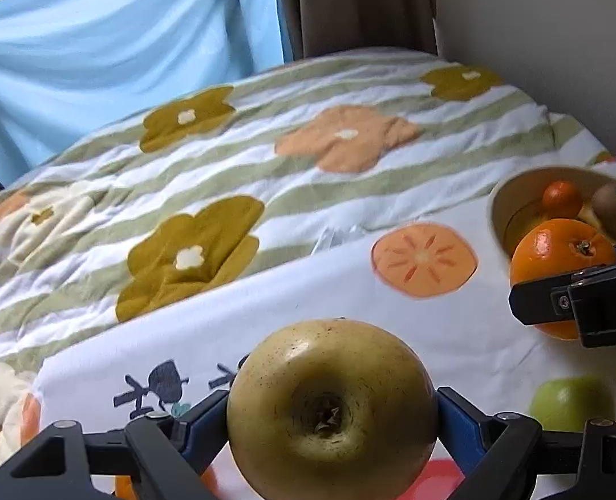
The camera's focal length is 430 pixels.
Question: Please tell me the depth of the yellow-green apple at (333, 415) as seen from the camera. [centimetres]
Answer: The depth is 11.2 cm.

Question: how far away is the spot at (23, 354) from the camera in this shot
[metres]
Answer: About 0.607 m from the camera.

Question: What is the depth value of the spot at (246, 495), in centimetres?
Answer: Depth: 22.1 cm.

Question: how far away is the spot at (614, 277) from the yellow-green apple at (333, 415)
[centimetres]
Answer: 9.3 cm or so.

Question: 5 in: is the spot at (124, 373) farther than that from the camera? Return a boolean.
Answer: True

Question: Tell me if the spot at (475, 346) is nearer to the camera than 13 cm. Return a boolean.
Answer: False

